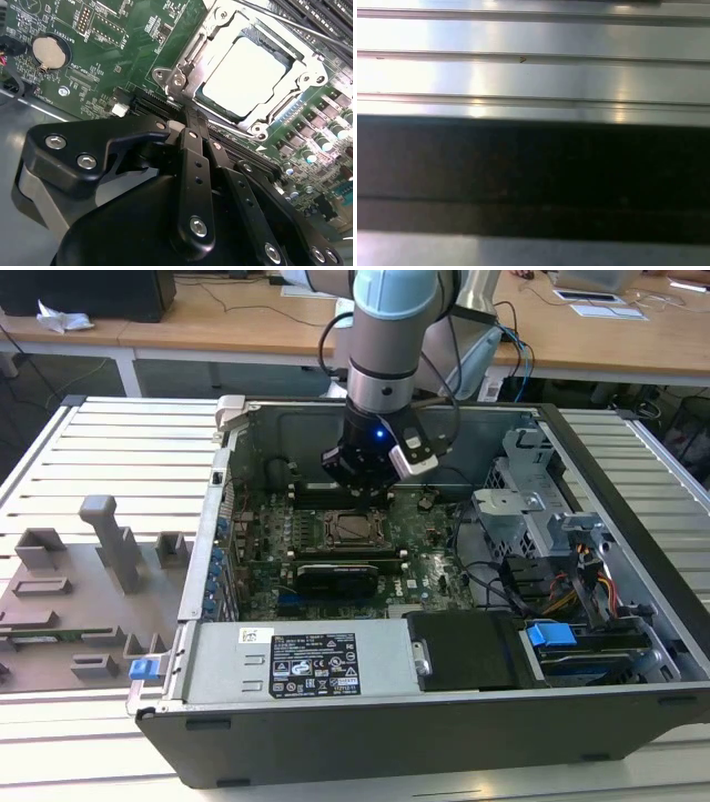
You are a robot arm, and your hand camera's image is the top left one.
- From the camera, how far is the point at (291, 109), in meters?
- Close to 0.160m.
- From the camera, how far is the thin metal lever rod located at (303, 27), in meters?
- Close to 0.129m.
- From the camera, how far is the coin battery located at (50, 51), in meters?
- Close to 0.135m.
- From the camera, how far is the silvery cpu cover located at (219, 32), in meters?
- Close to 0.126m.
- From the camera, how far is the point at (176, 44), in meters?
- Close to 0.137m.
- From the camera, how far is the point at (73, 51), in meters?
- Close to 0.141m.
